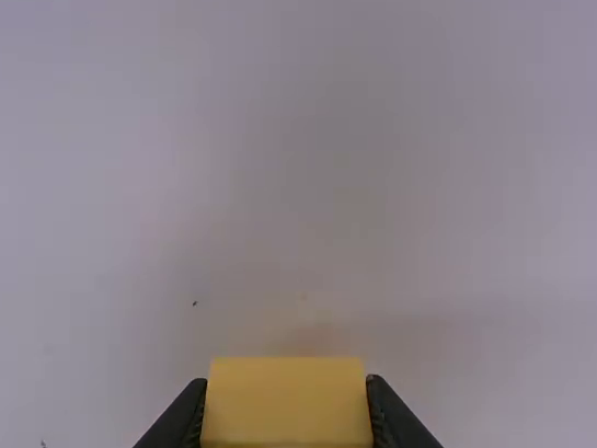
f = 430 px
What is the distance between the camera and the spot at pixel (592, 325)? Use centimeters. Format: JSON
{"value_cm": 11.9}

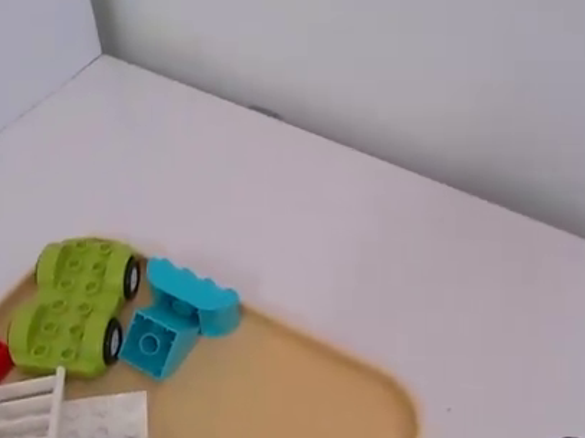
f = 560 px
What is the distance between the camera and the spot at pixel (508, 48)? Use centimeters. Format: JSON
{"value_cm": 40.6}

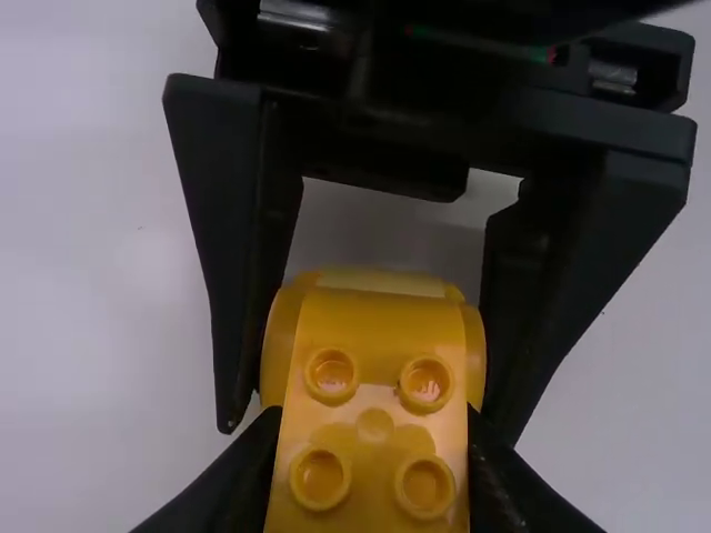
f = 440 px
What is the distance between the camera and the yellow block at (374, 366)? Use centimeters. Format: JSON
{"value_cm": 8.1}

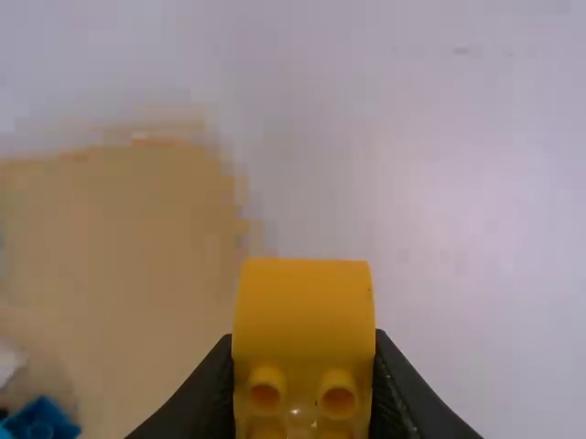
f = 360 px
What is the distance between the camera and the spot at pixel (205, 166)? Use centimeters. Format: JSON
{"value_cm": 17.7}

